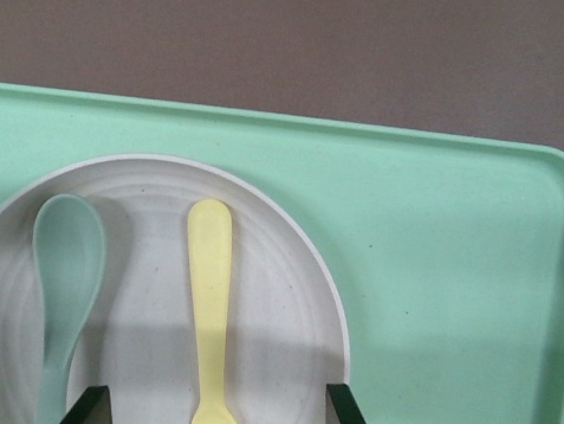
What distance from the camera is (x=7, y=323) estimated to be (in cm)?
22.2

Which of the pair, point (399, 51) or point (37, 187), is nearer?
point (37, 187)

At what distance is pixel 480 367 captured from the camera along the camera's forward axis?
0.25 m

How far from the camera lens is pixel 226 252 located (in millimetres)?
228

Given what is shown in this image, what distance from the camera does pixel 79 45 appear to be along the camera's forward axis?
0.23m

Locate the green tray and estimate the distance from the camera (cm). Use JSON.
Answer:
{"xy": [460, 255], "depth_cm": 24.5}

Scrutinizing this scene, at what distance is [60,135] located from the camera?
232mm

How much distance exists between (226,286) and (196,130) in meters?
0.08

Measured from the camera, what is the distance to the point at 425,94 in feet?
0.81

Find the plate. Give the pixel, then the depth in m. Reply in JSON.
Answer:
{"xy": [282, 340], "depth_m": 0.240}

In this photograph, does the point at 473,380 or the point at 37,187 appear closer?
the point at 37,187

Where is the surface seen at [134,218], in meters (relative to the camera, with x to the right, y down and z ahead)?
(-0.076, 0.003, 0.231)

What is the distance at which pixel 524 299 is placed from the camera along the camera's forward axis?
0.25 meters

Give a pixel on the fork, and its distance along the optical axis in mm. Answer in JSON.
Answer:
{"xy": [212, 340], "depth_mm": 230}

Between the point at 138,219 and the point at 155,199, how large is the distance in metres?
0.01

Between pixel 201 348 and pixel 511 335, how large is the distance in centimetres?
16.3

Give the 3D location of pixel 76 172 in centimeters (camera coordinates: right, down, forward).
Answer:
(-9.6, -1.9, 20.8)

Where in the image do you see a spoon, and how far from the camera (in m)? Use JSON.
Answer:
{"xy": [63, 291], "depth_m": 0.217}

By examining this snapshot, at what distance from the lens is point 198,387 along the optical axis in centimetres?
23.6

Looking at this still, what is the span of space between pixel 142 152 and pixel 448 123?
0.16m
